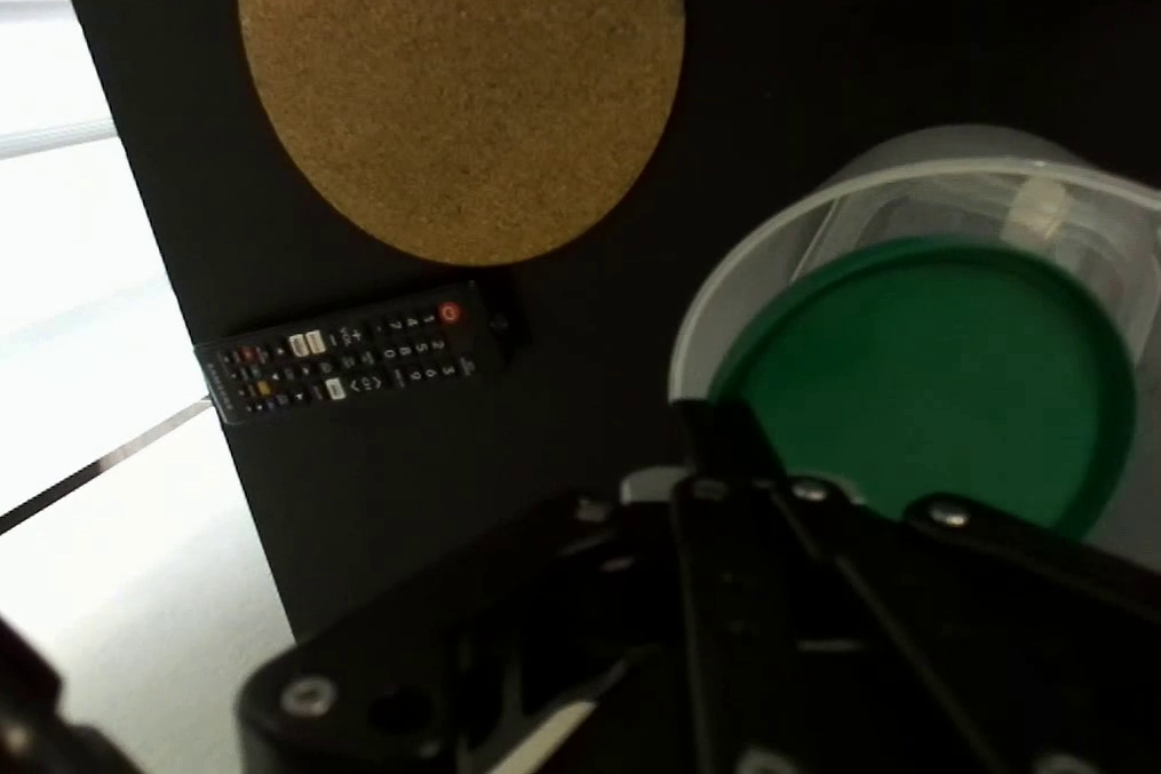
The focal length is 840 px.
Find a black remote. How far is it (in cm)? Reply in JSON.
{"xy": [404, 343], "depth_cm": 36.4}
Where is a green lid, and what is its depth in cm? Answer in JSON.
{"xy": [928, 372], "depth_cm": 18.4}
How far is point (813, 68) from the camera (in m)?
0.276
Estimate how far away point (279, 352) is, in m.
0.394
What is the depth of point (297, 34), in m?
0.335
